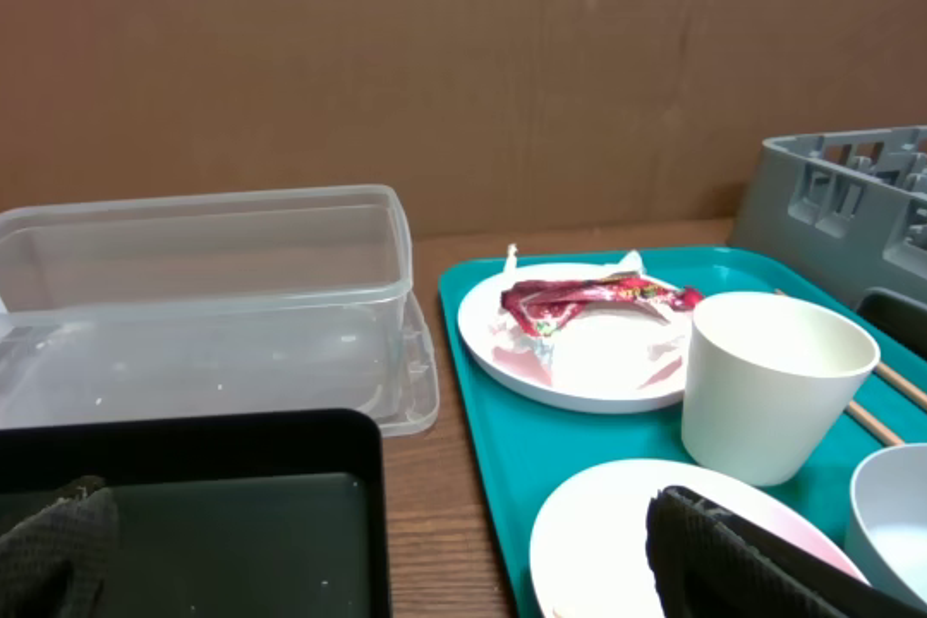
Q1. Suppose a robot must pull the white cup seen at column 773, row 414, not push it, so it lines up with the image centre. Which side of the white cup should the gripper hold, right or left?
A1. left

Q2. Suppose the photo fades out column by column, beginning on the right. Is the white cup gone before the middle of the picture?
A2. yes

